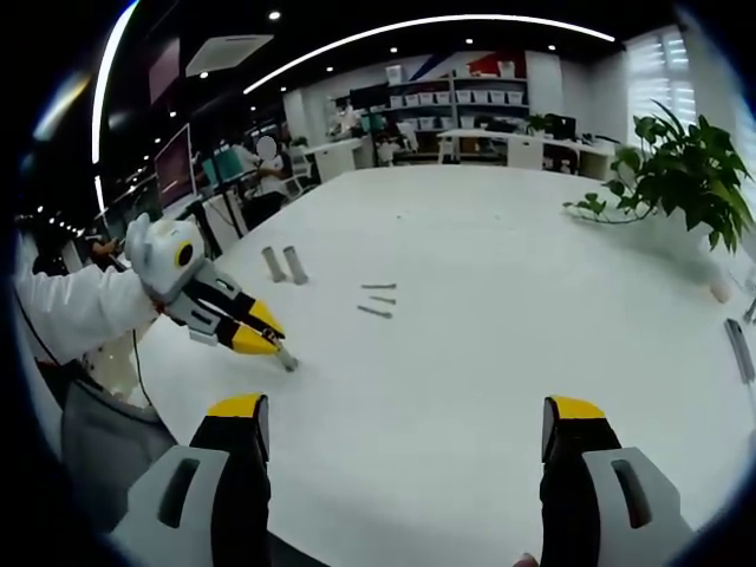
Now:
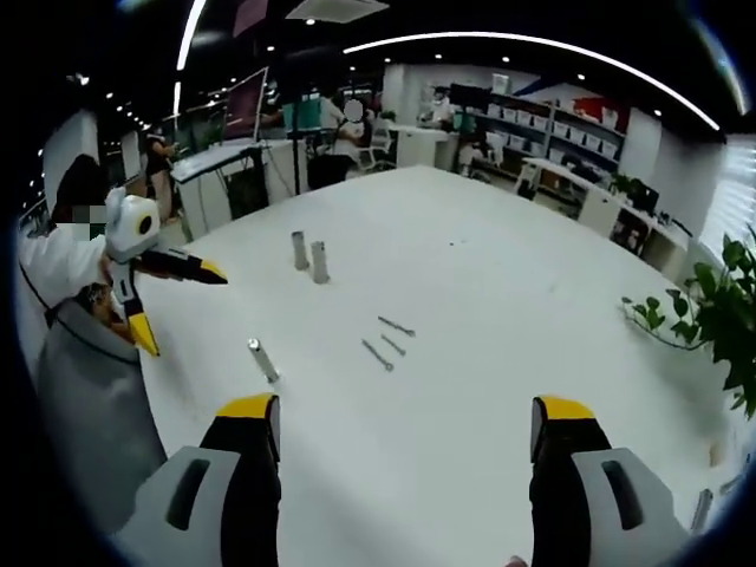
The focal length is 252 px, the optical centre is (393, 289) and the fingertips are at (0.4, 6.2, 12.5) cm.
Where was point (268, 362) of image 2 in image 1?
[285, 352]
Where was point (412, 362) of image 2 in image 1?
[404, 305]
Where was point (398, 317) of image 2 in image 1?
[377, 280]
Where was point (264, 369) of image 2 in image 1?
[281, 360]
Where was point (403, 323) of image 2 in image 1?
[383, 282]
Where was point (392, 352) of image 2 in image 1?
[384, 305]
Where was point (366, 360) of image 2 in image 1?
[365, 319]
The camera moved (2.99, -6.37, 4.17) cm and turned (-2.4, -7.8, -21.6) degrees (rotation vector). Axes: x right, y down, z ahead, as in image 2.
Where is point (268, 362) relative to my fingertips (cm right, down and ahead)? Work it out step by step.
Same point in image 1: (285, 352)
Lens distortion: too large to triangulate
Depth ≈ 22.9 cm
Right of the camera ≈ -12.9 cm
Down from the camera ≈ 7.5 cm
Offset = (right, down, depth) - fingertips = (-12.9, 7.5, 22.9) - (0.4, 6.2, 12.5) = (-13.3, 1.3, 10.4) cm
Would closing now pinch that exact spot? no
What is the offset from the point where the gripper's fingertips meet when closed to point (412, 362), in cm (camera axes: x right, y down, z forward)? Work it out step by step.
Same point in image 1: (404, 305)
Lens distortion: small
With the camera's turn undone = (404, 305) rotated by (2.4, 7.8, 21.6) degrees = (433, 304)
Parallax in y = 304 - 362 = -58 px
Pixels from centre = 304 - 289 = 15 px
Depth = (focal length * move down - pixels from centre * move ahead) / parallax = (252 * (-6.37) - 15 * 4.17) / (-58) = (-1605.24 - 62.55) / (-58) = -1667.79 / (-58) = 28.8 cm
Right of the camera ≈ 2.3 cm
Down from the camera ≈ 8.6 cm
Offset = (right, down, depth) - fingertips = (2.3, 8.6, 28.8) - (0.4, 6.2, 12.5) = (1.9, 2.4, 16.3) cm
Would closing now pinch that exact spot? no
